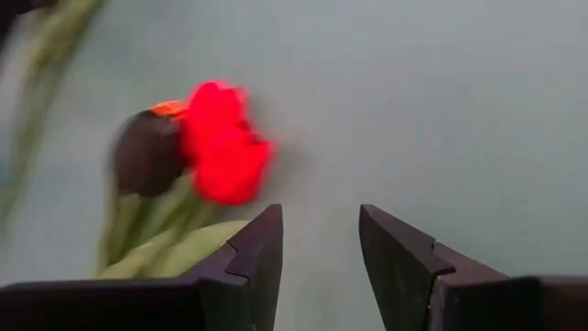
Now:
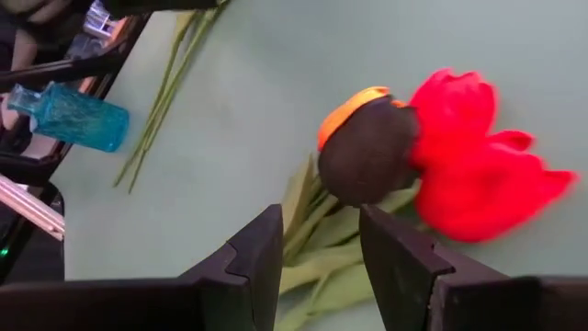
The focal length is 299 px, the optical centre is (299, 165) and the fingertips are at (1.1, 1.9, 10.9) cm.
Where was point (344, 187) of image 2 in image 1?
[134, 183]
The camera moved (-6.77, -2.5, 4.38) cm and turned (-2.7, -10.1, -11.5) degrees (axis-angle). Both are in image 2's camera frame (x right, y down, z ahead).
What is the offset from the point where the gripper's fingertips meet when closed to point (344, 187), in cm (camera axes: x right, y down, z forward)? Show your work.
In image 1: (134, 183)
Lens distortion: small
With the camera's turn undone = (134, 183) rotated by (2.7, 10.1, 11.5) degrees = (198, 142)
Shift in x = 198 - 344 = -146 px
Pixels from centre = 198 - 299 = -101 px
Depth = (focal length * move right - pixels from centre * move ahead) / shift = (299 * (-6.77) - (-101) * 4.38) / (-146) = (-2024.23 - (-442.38)) / (-146) = -1581.85 / (-146) = 10.8 cm
Right of the camera = (x - centre x) * depth / focal length = (344 - 299) * 10.8 / 299 = 1.6 cm
Down from the camera = (y - centre y) * depth / focal length = (187 - 165) * 10.8 / 299 = 0.8 cm
Offset = (right, down, depth) - fingertips = (1.6, 0.8, 10.8) - (1.1, 1.9, 10.9) = (0.5, -1.1, -0.1) cm
Between the fingers? maybe
